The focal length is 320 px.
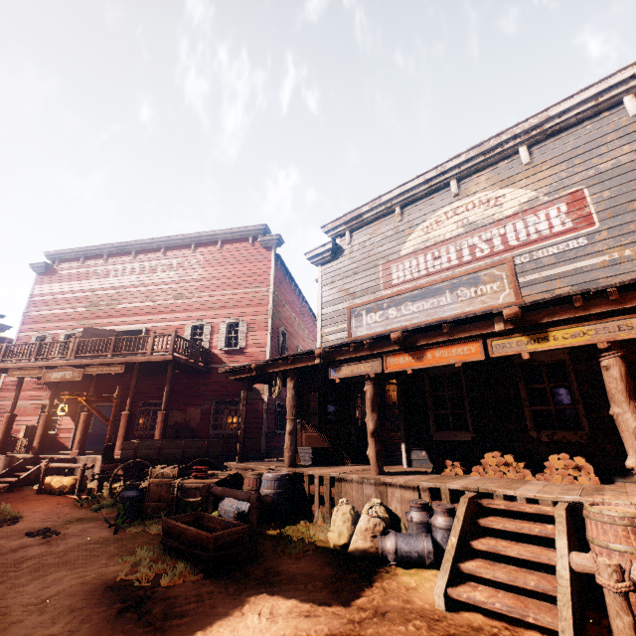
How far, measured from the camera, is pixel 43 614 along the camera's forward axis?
136 inches

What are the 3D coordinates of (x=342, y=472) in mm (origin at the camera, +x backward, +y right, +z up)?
(-6809, 521, -3309)

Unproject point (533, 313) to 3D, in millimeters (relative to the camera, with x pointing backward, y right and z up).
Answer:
(-5027, 3401, 71)

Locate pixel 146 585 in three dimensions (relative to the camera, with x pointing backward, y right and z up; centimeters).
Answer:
(-412, -222, -347)

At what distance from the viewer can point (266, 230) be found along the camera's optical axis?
18047 mm

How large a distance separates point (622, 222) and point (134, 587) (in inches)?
398

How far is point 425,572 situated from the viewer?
444 cm

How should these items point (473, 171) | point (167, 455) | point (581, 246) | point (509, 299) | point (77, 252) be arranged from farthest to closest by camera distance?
point (77, 252) → point (167, 455) → point (473, 171) → point (581, 246) → point (509, 299)

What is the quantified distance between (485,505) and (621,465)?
9.05 ft

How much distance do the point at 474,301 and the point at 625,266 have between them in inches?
121

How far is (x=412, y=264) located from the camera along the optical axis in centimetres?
909

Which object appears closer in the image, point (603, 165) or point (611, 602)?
point (611, 602)

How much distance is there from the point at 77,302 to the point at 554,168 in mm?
23238

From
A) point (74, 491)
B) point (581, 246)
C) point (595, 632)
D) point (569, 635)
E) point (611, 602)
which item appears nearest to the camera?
point (611, 602)

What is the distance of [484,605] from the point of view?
333 cm

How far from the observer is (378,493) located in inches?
241

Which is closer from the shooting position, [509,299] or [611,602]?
[611,602]

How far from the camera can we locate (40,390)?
17500 mm

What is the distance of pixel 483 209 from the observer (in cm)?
813

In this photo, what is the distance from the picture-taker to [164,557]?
4.83 m

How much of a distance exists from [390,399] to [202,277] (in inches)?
474

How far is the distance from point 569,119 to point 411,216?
13.1 feet

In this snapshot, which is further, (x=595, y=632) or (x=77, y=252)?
(x=77, y=252)
